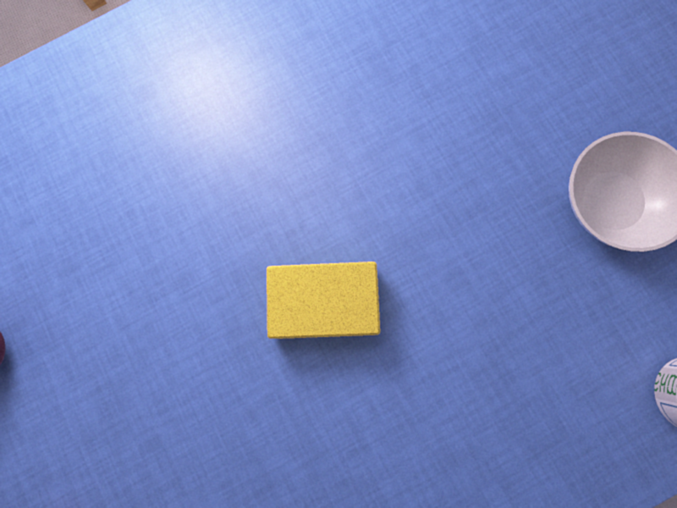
Q1. So how far is the bowl at (627, 191) from the sponge at (322, 300)?
A1. 12.1 in.

Q2. How far is the sponge at (322, 300) from where the picture was taken?
A2. 16.5 in.

Q3. Give the depth of the point at (622, 485) relative to the camera.
A3. 16.2 in.

Q4. At what distance from the camera does the bowl at (627, 191) appear?
A4. 17.6 in.

